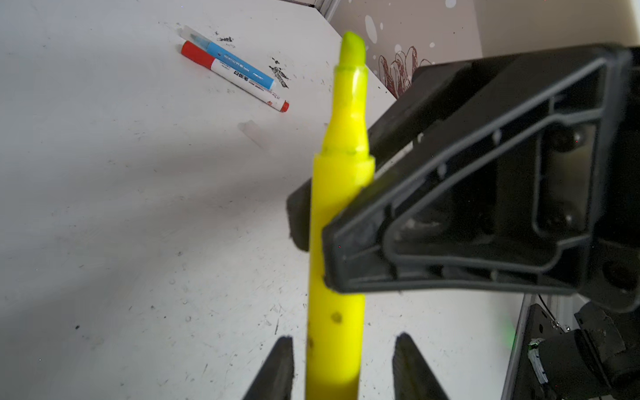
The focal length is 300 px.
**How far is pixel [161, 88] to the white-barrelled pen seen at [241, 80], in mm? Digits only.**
97

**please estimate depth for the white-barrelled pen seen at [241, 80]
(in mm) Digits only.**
394

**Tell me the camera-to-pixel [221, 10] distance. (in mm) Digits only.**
489

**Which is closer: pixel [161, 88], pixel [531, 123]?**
pixel [531, 123]

